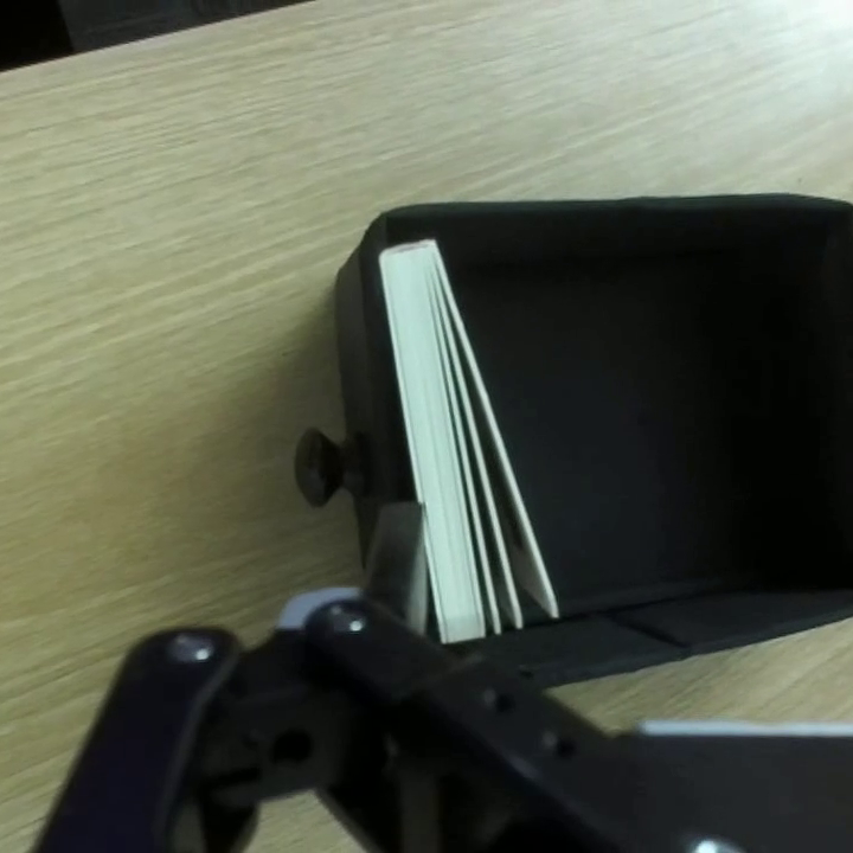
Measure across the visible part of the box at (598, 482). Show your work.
Physical size ≈ 13.7 cm
Opposite edges: (591, 201), (604, 674)
Apparent size = √((604 - 591)² + (674 - 201)²) = 473 px
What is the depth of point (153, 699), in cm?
9.8
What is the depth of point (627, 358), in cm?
32.4
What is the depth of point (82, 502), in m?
0.27
